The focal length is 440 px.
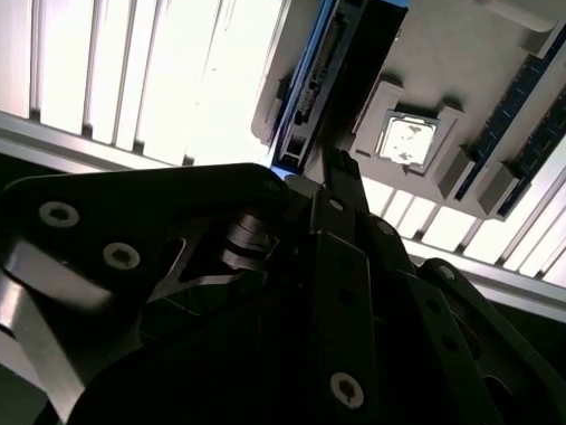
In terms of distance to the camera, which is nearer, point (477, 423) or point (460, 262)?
point (477, 423)

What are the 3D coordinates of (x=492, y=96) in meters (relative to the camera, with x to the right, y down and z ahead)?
(0.144, -0.079, 0.296)

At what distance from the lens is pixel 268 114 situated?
1.010 ft

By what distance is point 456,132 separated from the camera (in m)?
0.30

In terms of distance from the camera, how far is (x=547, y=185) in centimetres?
33.9

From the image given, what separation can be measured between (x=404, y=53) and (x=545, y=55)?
0.09 meters

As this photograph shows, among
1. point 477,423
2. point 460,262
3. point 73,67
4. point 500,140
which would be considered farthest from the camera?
point 460,262

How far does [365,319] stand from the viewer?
82 millimetres

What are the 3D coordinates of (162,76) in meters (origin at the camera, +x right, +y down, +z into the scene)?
(-0.086, -0.096, 0.314)

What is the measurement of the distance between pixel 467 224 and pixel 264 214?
298 millimetres

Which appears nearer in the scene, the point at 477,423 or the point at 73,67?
the point at 477,423

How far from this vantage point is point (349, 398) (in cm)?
6.5

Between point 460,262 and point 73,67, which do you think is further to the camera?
point 460,262

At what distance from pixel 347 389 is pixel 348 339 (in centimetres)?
1.0

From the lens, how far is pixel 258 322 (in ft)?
0.27

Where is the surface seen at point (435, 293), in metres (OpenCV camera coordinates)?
(0.034, 0.018, 0.099)

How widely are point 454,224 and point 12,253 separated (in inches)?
13.66

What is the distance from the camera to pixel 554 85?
0.29 m

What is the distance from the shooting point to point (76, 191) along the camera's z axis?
0.08 m

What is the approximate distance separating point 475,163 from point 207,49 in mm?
200

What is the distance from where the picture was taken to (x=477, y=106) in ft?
0.99

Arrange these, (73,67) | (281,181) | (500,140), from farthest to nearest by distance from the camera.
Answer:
(73,67) → (500,140) → (281,181)

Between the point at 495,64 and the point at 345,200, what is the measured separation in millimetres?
220
